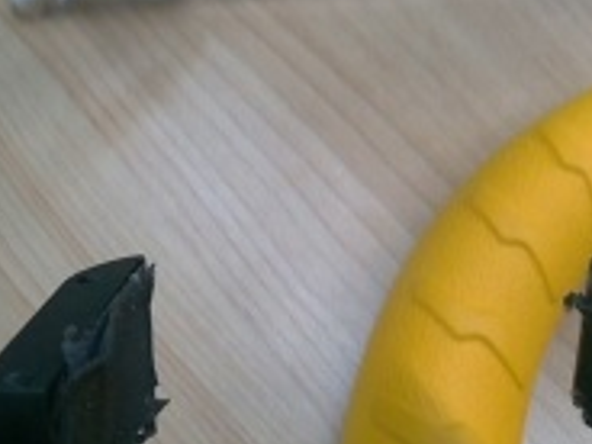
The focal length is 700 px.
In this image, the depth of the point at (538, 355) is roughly 15.6 cm.
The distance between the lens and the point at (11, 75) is 23.9 cm.
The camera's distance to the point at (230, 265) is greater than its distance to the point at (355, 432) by 5.5 cm.
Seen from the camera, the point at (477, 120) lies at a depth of 22.7 cm.
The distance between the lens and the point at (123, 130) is 22.8 cm.
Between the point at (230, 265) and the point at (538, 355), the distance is 9.0 cm.
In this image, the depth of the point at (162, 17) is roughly 25.0 cm.
